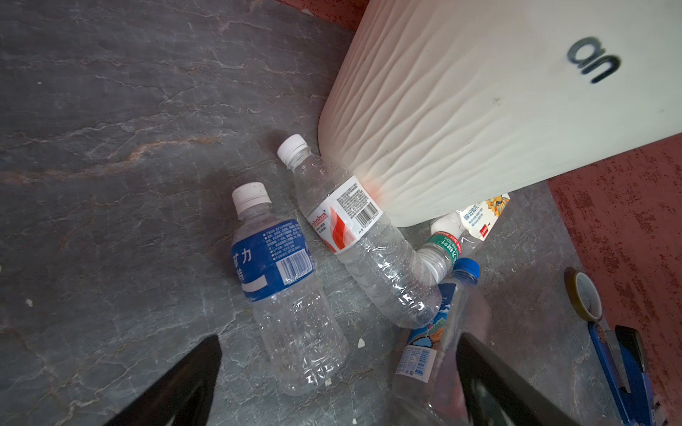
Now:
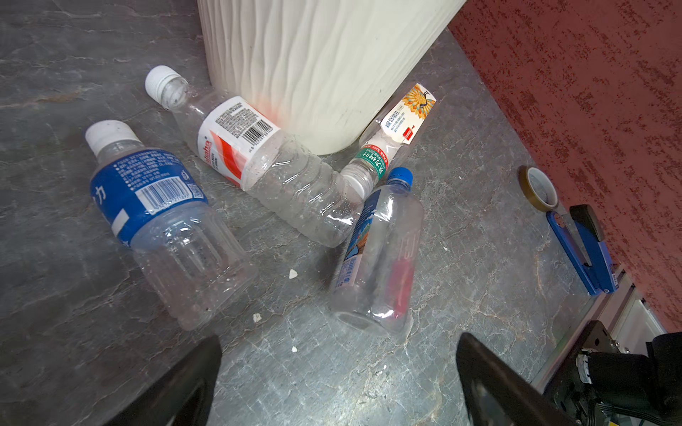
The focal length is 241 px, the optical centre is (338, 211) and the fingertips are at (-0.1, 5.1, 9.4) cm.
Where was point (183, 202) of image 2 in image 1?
[307, 275]
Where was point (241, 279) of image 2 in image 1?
[340, 357]
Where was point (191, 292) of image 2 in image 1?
[302, 363]
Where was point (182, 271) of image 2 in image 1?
[299, 340]
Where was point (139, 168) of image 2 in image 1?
[281, 239]
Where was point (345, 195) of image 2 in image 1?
[421, 277]
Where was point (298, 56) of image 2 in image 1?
[430, 172]
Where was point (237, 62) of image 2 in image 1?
[365, 152]
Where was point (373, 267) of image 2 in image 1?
[441, 362]
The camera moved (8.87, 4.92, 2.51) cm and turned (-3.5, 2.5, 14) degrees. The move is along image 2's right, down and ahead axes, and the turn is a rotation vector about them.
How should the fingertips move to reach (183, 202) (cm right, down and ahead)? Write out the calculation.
In image 1: (307, 275)
Lens distortion: small
With the camera's turn undone = (307, 275) rotated by (3.5, -2.5, -14) degrees = (311, 267)
Shift in x = 311 − 183 = 128 px
Pixels from centre = 311 − 338 = -27 px
Depth = (focal length × move right − pixels from centre × move ahead) / shift = (241 × 8.87 − (-27) × 2.51) / 128 = (2137.67 − (-67.77)) / 128 = 2205.44 / 128 = 17.2 cm
Right of the camera = (x − centre x) × depth / focal length = (183 − 338) × 17.2 / 241 = -11.1 cm
Down from the camera = (y − centre y) × depth / focal length = (202 − 211) × 17.2 / 241 = -0.6 cm
From the fingertips = (right, down, depth) − fingertips = (-11.1, -0.6, 17.2) − (-0.1, 5.1, 9.4) = (-11.0, -5.7, 7.8) cm
Between the fingers? no
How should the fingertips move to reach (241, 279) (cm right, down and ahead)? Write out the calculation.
In image 1: (340, 357)
Lens distortion: small
With the camera's turn undone = (340, 357) rotated by (3.5, -2.5, -14) degrees = (362, 334)
Shift in x = 362 − 241 = 121 px
Pixels from centre = 362 − 338 = 24 px
Depth = (focal length × move right − pixels from centre × move ahead) / shift = (241 × 8.87 − 24 × 2.51) / 121 = (2137.67 − 60.24) / 121 = 2077.43 / 121 = 17.2 cm
Right of the camera ≈ -6.9 cm
Down from the camera ≈ 4.6 cm
From the fingertips = (right, down, depth) − fingertips = (-6.9, 4.6, 17.2) − (-0.1, 5.1, 9.4) = (-6.8, -0.5, 7.8) cm
Between the fingers? no
